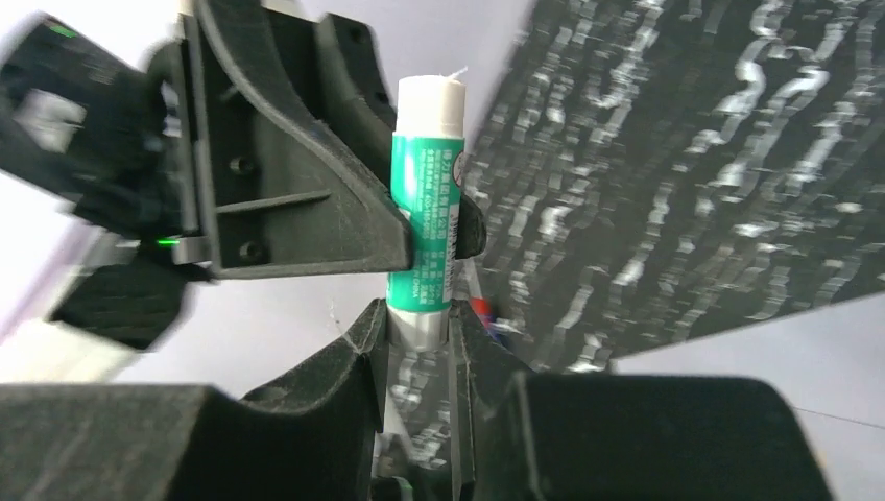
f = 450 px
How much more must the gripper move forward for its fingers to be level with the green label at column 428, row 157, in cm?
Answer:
1.2 cm
